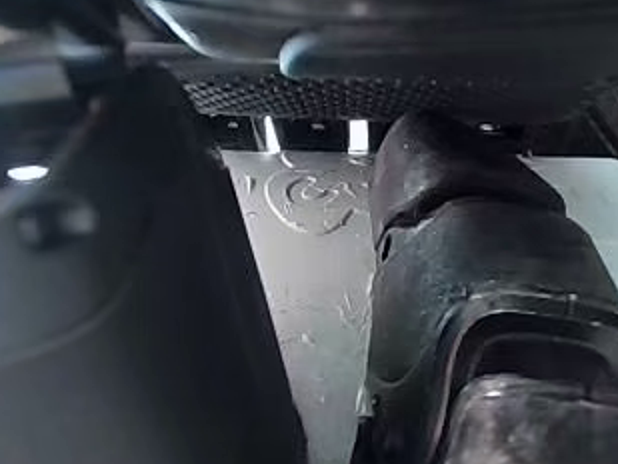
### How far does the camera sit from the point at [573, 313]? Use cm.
The camera is 6.5 centimetres from the point at [573, 313].

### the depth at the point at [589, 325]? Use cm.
Roughly 6.5 centimetres from the viewpoint.

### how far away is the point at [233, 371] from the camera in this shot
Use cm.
6.4 centimetres.

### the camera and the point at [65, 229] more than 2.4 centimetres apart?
yes

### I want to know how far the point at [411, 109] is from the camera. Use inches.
That's 3.7 inches.

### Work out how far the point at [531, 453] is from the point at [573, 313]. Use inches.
That's roughly 0.7 inches.

